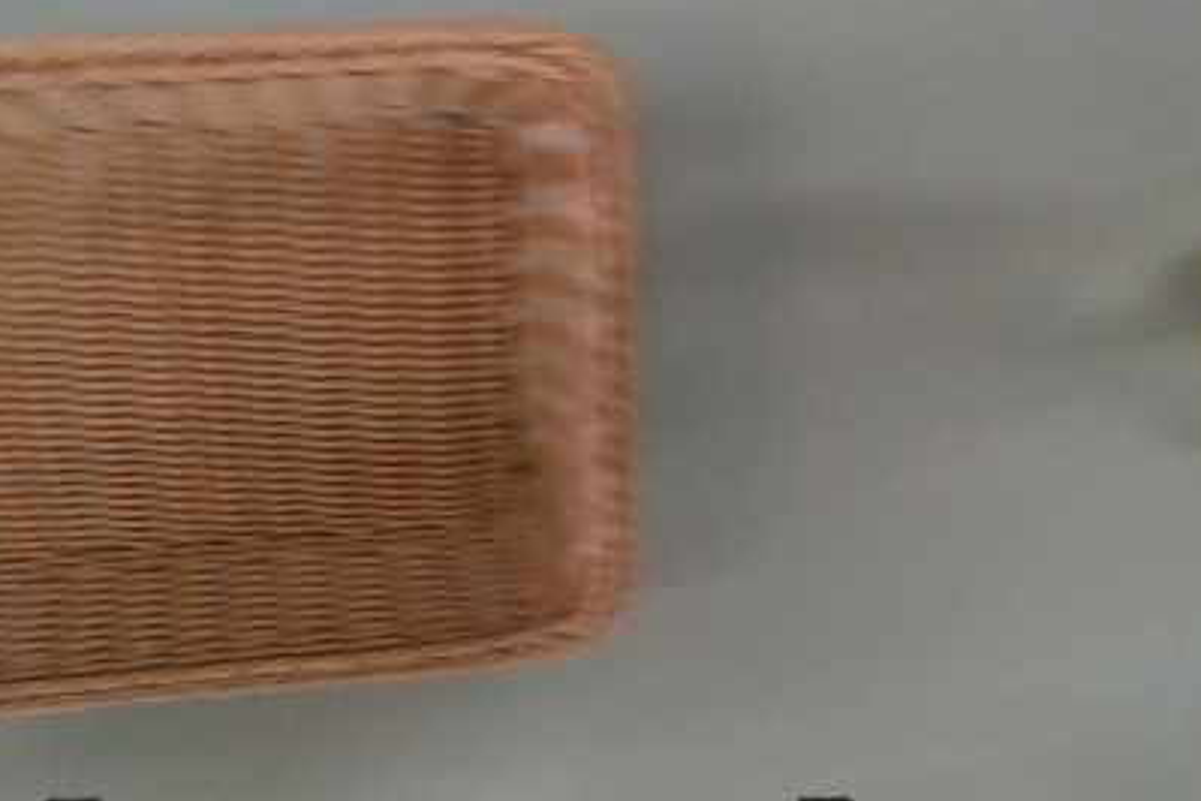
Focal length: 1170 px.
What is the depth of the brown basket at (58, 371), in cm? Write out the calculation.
True size ≈ 24.2 cm
Opposite edges: (87, 39), (115, 701)
Size in the image = √((115 − 87)² + (701 − 39)²) = 663 px
Depth = focal length × true size ÷ size in the image = 1170 × 24.2 ÷ 663 = 42.7 cm
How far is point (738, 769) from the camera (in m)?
0.59
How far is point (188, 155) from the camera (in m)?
0.43
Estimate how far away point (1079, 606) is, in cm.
58.0
